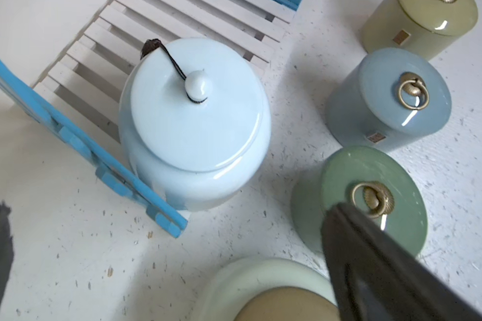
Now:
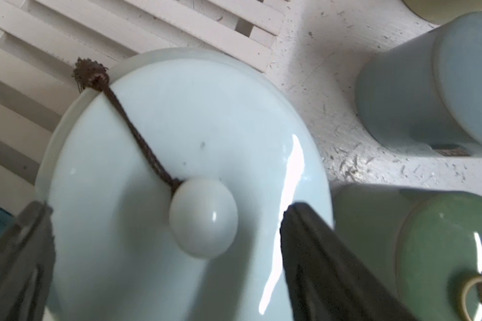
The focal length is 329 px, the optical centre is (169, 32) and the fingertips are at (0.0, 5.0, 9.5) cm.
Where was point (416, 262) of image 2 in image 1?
[329, 176]
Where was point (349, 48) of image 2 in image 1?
[323, 79]
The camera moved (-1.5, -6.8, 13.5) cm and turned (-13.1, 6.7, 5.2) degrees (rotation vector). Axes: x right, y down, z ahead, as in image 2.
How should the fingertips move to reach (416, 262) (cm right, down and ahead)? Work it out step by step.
Match in image 1: (329, 176)
Lens distortion: small
Corrected for the turn = (329, 176) rotated by (13.1, -6.7, -5.2) degrees = (283, 77)
Disparity in y = 77 - 262 = -185 px
Pixels from centre = 77 - 32 = 45 px
Depth = (focal length × move down - pixels from centre × move ahead) / disparity = (329 × (-6.8) - 45 × 13.5) / (-185) = (-2237.2 - 607.5) / (-185) = -2844.7 / (-185) = 15.4 cm
Right of the camera ≈ 11.6 cm
Down from the camera ≈ 10.1 cm
Offset = (right, down, depth) - fingertips = (11.6, 10.1, 15.4) - (0.0, 5.0, 9.5) = (11.6, 5.1, 5.9) cm
Between the fingers? no
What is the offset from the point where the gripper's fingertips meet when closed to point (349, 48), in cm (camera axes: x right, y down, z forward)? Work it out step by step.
Match in image 1: (323, 79)
Lens distortion: small
Corrected for the turn = (323, 79) rotated by (13.1, -6.7, -5.2) degrees = (278, -9)
Disparity in x = 278 - 349 = -71 px
Pixels from centre = 278 - 169 = 109 px
Depth = (focal length × move right - pixels from centre × move ahead) / disparity = (329 × (-1.5) - 109 × 13.5) / (-71) = (-493.5 - 1471.5) / (-71) = -1965 / (-71) = 27.7 cm
Right of the camera = (x - centre x) × depth / focal length = (349 - 169) × 27.7 / 329 = 15.2 cm
Down from the camera = (y - centre y) × depth / focal length = (48 - 32) × 27.7 / 329 = 1.3 cm
Offset = (right, down, depth) - fingertips = (15.2, 1.3, 27.7) - (0.0, 5.0, 9.5) = (15.2, -3.7, 18.2) cm
Between the fingers? no
